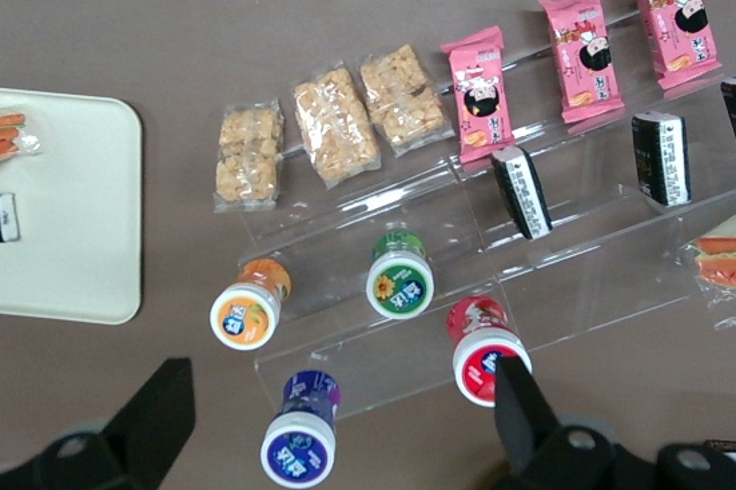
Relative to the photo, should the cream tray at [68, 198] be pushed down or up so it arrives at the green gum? down
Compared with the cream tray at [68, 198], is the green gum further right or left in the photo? right
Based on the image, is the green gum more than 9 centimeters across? nope
